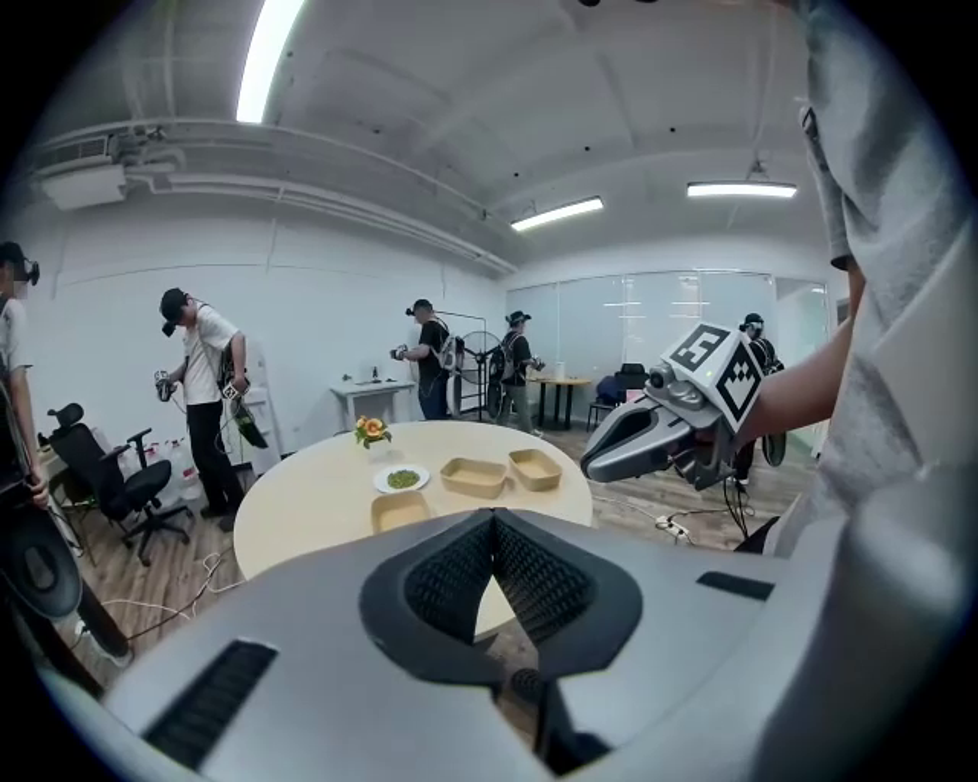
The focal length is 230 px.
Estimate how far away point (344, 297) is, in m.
2.463
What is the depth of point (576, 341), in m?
3.652
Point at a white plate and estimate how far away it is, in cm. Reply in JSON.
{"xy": [382, 487], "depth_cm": 54.5}
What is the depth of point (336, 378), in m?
2.527
